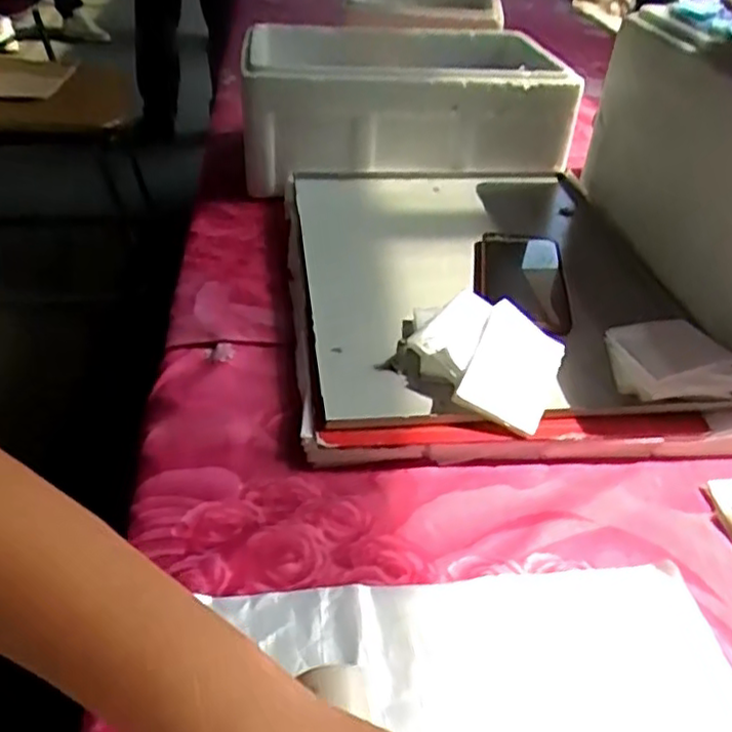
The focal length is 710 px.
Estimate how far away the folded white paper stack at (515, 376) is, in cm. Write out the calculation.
Edge pixels: (535, 324), (492, 422)
Real span ≈ 8.2 cm
Span in pixels = √((535 − 492)² + (422 − 324)²) = 107 px
Depth = focal length × real span / span in pixels = 710 × 8.2 / 107 = 54.4 cm
